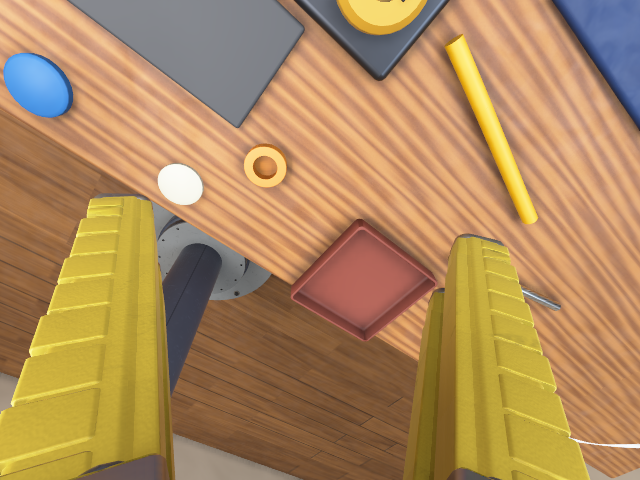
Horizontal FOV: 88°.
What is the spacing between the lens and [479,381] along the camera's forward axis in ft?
0.246

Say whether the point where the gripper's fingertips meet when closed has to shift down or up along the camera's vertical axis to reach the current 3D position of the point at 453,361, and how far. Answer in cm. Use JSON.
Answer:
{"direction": "down", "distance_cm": 2.3}

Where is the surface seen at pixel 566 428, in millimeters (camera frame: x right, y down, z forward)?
(50, 38, 67)

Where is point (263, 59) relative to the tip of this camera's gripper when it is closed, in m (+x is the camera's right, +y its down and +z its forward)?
(-0.053, -0.198, 0.202)

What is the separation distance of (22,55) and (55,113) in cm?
5.8

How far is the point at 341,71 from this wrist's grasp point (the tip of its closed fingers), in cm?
29.2

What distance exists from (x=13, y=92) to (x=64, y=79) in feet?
0.188

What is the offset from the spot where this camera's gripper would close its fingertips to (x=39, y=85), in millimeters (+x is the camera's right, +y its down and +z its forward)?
(-293, -173, 206)

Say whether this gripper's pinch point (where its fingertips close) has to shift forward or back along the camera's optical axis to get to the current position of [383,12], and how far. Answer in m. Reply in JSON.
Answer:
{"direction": "forward", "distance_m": 0.154}

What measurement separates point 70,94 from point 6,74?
58 millimetres

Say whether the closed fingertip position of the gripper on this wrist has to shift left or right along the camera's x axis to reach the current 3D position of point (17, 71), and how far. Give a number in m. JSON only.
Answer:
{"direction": "left", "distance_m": 0.310}

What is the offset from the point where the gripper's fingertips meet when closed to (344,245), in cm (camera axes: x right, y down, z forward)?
(4.2, 0.1, 33.0)

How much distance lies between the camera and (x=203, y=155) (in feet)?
1.337

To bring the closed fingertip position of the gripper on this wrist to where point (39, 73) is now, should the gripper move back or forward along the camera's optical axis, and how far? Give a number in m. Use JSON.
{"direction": "forward", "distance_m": 0.200}

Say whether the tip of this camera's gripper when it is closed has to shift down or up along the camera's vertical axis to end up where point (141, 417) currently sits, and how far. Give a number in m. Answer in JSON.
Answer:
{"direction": "down", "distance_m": 0.024}

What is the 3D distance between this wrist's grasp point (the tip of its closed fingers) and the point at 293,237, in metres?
0.327

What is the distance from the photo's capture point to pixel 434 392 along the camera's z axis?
0.107 metres

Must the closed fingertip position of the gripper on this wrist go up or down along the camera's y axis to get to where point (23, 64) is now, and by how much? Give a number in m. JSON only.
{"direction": "up", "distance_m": 0.189}

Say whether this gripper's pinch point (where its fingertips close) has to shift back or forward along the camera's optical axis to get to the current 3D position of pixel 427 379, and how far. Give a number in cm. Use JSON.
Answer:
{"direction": "back", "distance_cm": 3.6}

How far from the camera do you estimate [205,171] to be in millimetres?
418
